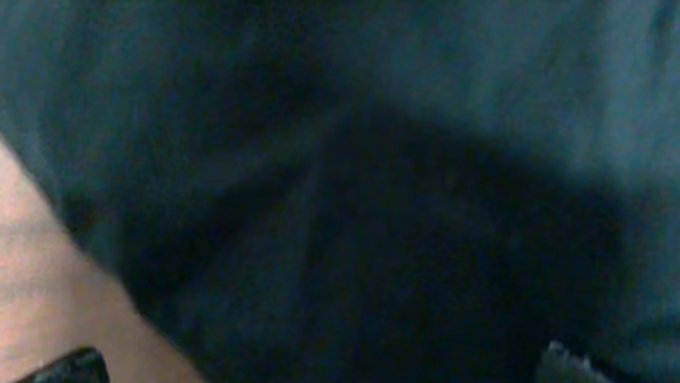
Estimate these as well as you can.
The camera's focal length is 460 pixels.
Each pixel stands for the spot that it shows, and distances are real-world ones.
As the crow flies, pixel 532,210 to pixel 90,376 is 99mm.
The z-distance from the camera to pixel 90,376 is 86mm.
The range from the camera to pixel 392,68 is 108mm.
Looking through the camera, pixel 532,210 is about 103mm away.
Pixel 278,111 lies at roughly 109mm from the camera.
